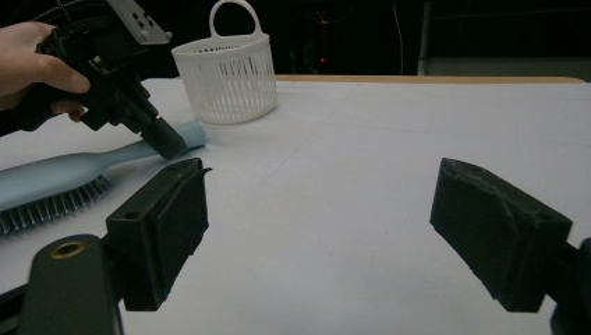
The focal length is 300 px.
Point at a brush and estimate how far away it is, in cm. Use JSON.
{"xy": [63, 173], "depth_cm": 26.4}
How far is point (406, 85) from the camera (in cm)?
43.1
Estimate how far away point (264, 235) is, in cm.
21.6
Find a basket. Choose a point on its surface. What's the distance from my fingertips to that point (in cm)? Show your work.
Where the fingertips would meet: pixel (318, 185), depth: about 11.2 cm
Basket: pixel (227, 77), depth: about 35.9 cm
Ahead = object depth - fingertip depth = 35.9 - 11.2 = 24.7 cm
Right of the fingertips: about -8.8 cm
Down from the fingertips: about -11.3 cm
Straight-line distance = sqrt(ahead^2 + right^2 + down^2) = sqrt(24.7^2 + (-8.8)^2 + (-11.3)^2) = 28.6 cm
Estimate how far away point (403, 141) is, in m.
0.300
